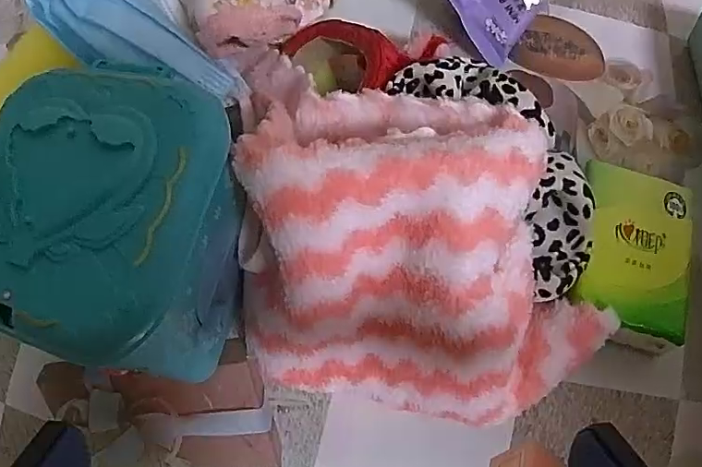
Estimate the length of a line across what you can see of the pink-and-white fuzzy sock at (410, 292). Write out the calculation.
True span: about 10.0 cm
Edge pixels: (388, 407), (449, 100)
Span in the image = sqrt((449 - 388)^2 + (407 - 100)^2) = 313 px
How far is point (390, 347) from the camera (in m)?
0.17
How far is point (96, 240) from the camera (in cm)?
13.0
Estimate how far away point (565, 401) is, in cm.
18.8
